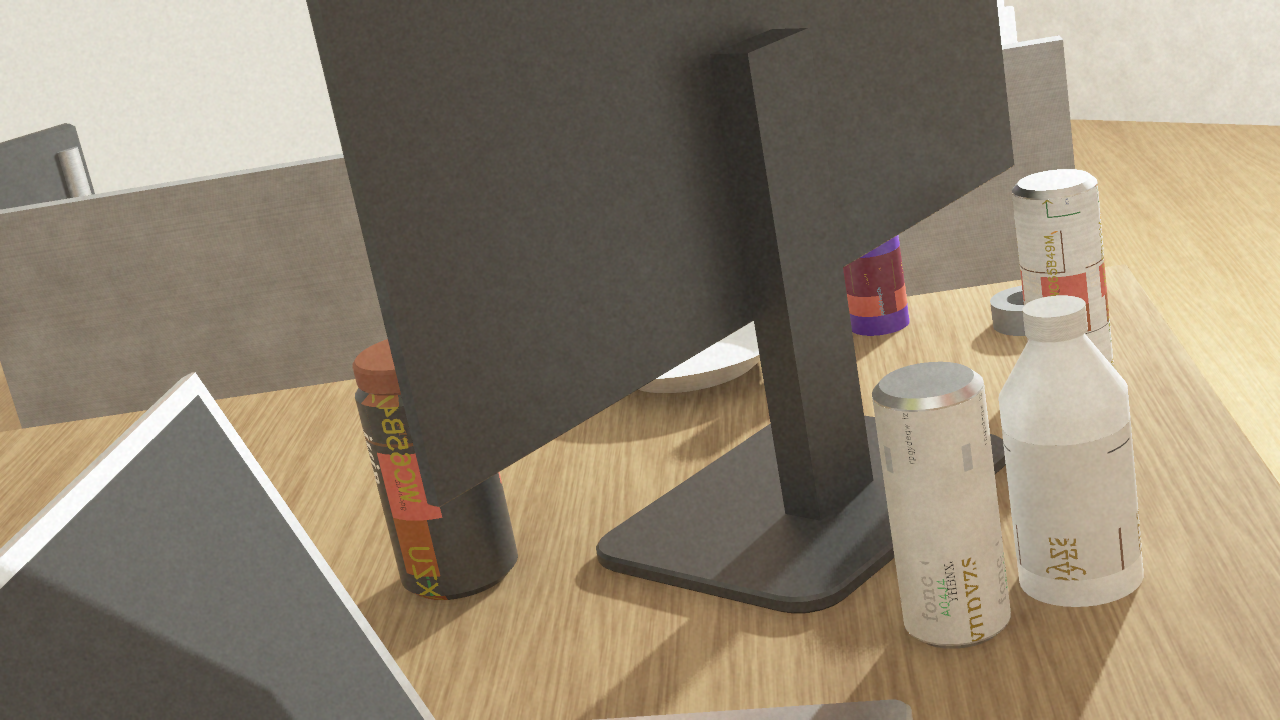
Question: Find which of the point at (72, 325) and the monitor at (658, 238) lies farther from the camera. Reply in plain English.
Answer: Farther: the point at (72, 325)

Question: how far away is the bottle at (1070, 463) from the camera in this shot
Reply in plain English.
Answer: It's roughly 835 millimeters from the lens.

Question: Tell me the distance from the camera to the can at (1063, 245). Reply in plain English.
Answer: 1082 millimeters from the camera.

